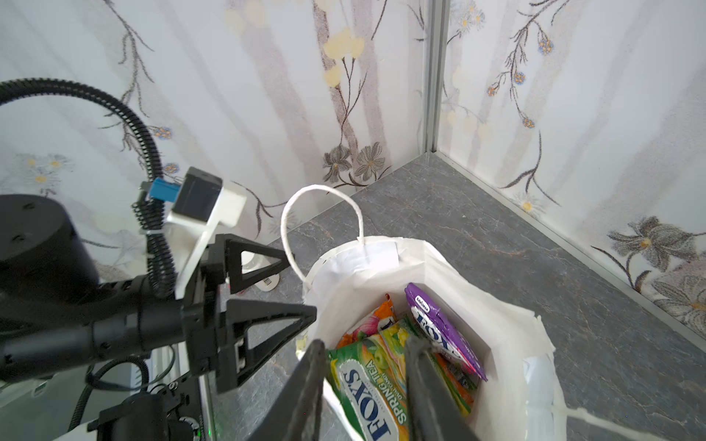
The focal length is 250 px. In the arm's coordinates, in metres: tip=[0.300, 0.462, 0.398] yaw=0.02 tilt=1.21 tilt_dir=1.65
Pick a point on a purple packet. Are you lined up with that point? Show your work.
Purple packet: at (427, 314)
Going straight down, the gripper lands at: (394, 419)
Error right in the picture ~ 0.055 m
Error up in the picture ~ 0.104 m
Picture right, in the arm's axes = (cos(yaw), sin(yaw)) = (cos(0.02), sin(0.02)) = (1.000, 0.020)
Picture up, in the arm's axes = (-sin(yaw), cos(yaw)) = (-0.020, 1.000)
Move = error right * picture right + error up * picture up = 0.055 * (1.000, 0.020) + 0.104 * (-0.020, 1.000) = (0.053, 0.105) m
Goal = tip + move = (0.300, 0.462) + (0.053, 0.105) = (0.353, 0.567) m
Length of the move = sqrt(0.053**2 + 0.105**2) = 0.118 m
Lined up (within 0.02 m)? 0.118 >= 0.02, so no
